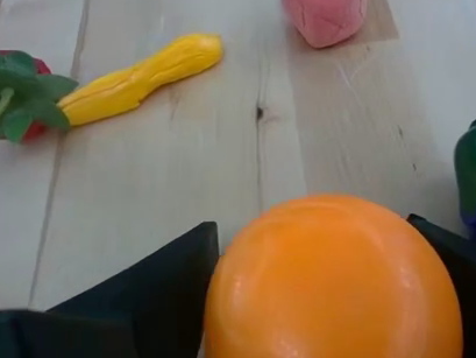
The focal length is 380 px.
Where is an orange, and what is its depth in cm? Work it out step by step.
Location: (333, 304)
Opposite edges: (210, 286), (452, 286)
Size in the image = 452 − 210 = 242 px
Physical size ≈ 4.6 cm
Distance = focal length × physical size / size in the image = 380 × 4.6 / 242 = 7.2 cm
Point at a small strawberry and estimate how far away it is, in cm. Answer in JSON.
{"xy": [2, 97], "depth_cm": 12.0}
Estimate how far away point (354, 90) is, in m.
0.122
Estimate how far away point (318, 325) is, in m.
0.066
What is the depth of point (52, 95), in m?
0.126
